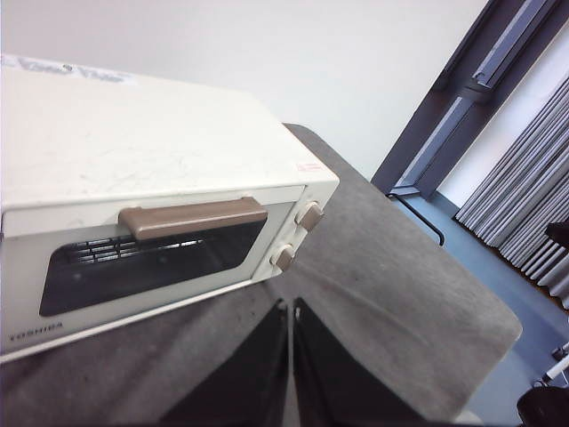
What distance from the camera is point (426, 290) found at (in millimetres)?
812

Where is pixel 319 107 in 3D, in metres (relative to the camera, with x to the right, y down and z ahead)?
(0.084, -0.317, 1.197)

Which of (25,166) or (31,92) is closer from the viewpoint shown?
(25,166)

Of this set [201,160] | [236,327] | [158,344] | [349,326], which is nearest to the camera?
[201,160]

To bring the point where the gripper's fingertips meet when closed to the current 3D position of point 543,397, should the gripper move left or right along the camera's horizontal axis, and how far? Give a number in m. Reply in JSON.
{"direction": "right", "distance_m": 0.303}

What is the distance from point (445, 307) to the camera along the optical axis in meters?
0.80

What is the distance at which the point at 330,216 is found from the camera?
86.5cm

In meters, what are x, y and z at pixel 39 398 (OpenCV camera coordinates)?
(-0.220, 0.161, 0.354)

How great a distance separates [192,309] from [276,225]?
15.0 centimetres

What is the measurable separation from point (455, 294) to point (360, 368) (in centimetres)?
85.4

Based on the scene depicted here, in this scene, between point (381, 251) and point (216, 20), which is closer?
point (216, 20)

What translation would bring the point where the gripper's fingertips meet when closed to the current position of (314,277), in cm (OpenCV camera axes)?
(3.7, 7.6, 55.0)

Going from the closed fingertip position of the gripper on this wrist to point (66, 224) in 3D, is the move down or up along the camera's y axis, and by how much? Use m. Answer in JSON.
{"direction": "up", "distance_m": 0.022}

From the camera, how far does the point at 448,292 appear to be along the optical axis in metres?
0.85

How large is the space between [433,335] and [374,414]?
2.292ft

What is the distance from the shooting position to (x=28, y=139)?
0.29m

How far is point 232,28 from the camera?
2.641ft

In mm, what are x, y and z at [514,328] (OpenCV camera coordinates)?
(469, 241, 854)

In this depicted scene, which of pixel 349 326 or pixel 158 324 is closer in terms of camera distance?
pixel 158 324

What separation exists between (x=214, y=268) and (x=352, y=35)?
0.84m

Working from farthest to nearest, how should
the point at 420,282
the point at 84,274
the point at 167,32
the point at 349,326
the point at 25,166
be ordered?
the point at 420,282, the point at 167,32, the point at 349,326, the point at 84,274, the point at 25,166

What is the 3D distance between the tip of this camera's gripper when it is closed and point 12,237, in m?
0.23

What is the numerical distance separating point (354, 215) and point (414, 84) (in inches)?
31.49

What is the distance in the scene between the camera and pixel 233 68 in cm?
88.0

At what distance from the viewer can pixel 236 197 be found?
387mm

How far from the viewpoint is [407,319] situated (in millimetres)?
703

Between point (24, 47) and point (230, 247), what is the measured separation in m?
0.46
